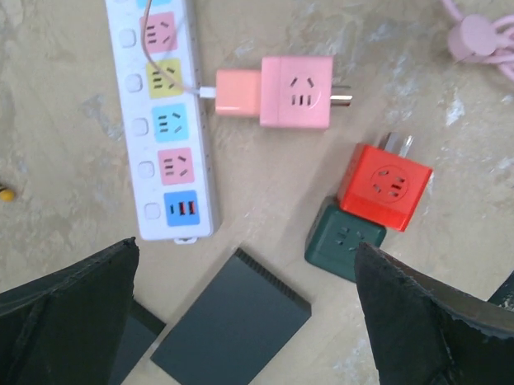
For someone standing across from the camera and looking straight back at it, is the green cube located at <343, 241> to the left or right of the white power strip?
Left

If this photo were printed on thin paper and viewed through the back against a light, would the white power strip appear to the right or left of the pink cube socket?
Right

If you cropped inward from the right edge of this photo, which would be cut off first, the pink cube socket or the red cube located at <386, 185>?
The red cube

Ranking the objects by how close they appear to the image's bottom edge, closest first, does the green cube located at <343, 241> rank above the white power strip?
Yes

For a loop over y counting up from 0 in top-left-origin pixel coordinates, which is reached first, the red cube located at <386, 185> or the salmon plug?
The salmon plug

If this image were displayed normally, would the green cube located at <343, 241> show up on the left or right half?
Right

